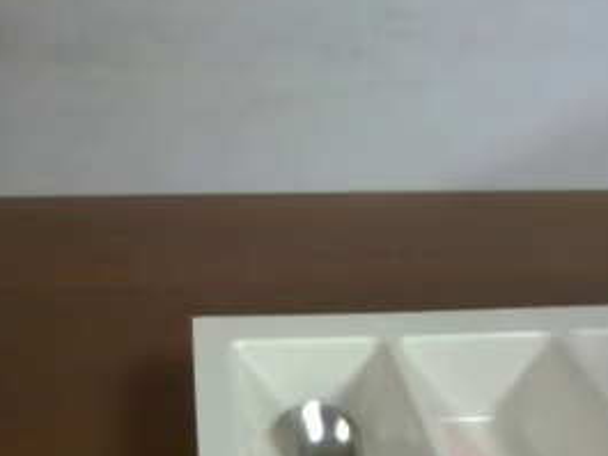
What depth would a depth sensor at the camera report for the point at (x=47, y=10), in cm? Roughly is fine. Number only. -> 55
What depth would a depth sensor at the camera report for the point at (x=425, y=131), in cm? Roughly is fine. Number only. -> 62
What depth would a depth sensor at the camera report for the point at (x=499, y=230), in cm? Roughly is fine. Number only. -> 58
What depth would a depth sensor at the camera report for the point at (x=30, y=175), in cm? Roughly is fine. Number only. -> 59
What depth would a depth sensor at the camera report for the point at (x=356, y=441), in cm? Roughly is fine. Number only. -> 34
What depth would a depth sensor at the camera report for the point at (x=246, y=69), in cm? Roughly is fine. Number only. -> 58
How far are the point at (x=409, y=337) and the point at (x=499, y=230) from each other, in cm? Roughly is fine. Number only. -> 25
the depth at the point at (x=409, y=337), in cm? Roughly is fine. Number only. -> 36
